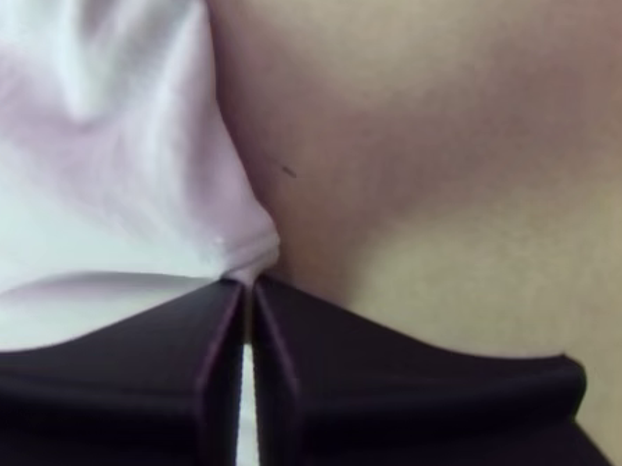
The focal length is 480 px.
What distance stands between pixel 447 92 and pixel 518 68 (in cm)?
1.9

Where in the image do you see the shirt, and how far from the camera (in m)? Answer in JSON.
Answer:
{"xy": [3, 163], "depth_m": 0.134}

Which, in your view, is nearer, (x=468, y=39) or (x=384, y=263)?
(x=468, y=39)

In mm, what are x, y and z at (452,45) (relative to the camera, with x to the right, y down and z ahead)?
(35, -43, 103)

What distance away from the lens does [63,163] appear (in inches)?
5.04

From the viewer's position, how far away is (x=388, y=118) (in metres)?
0.113

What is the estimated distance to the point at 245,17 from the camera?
0.112 meters

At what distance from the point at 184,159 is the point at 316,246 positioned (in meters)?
0.041

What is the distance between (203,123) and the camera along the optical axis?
0.374 ft

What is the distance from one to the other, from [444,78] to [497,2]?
0.023 metres

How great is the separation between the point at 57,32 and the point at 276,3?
0.215 feet

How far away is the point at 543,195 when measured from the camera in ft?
0.358

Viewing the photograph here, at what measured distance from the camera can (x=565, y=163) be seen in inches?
4.15

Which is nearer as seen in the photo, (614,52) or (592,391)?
(614,52)

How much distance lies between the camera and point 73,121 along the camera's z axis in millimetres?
124

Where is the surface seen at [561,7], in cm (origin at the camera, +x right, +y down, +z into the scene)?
(6.2, -5.0, 9.4)

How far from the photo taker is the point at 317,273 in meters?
0.130
